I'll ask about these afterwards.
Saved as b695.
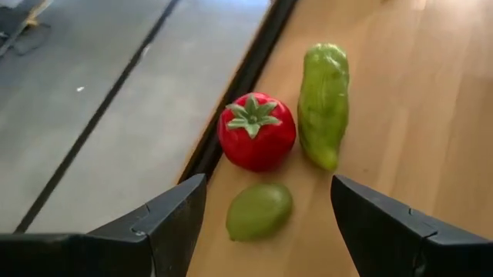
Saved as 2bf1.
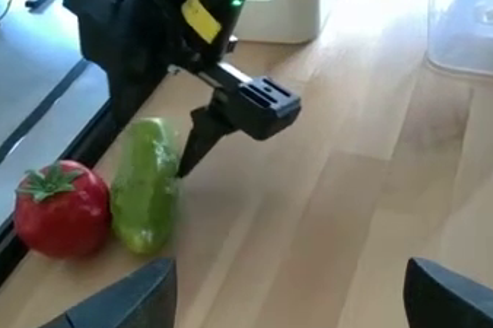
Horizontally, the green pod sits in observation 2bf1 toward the left.
